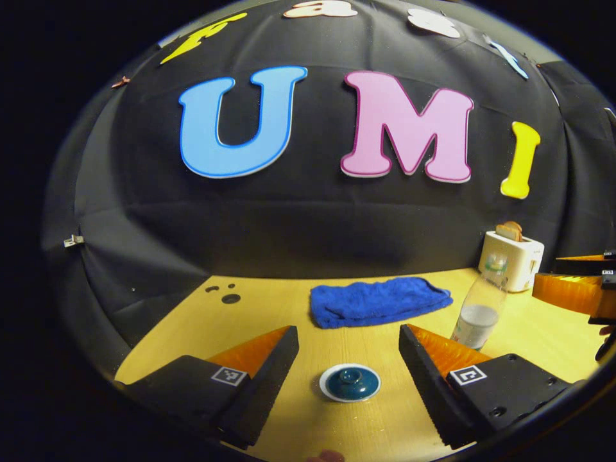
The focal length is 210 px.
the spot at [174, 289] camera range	64.5 centimeters
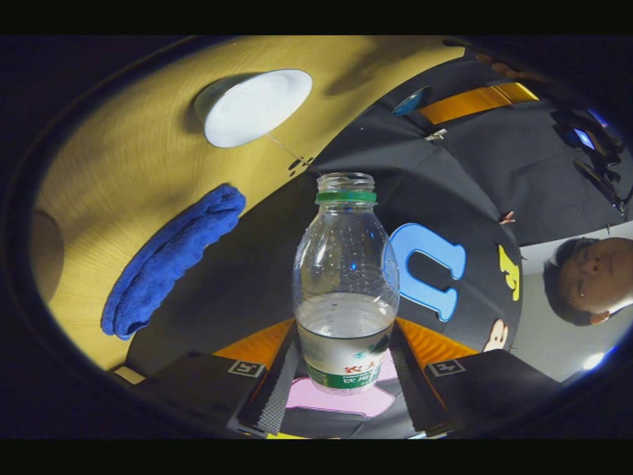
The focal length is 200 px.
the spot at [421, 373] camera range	5.8 centimeters
